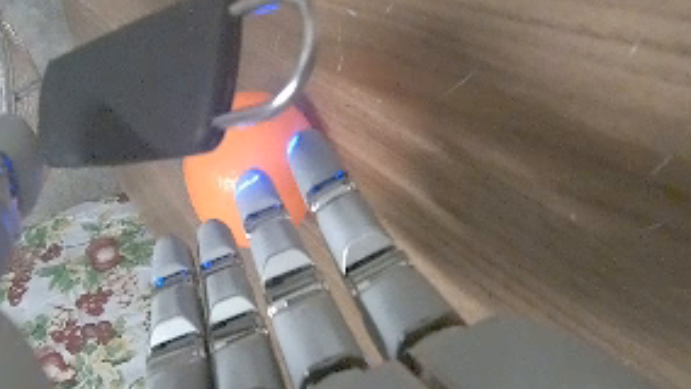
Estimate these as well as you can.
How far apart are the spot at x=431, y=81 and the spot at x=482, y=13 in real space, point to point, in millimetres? My estimate is 33 mm.
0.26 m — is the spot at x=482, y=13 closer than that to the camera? yes
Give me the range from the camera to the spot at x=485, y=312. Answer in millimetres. Estimated at 233 mm.
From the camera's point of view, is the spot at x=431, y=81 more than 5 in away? yes
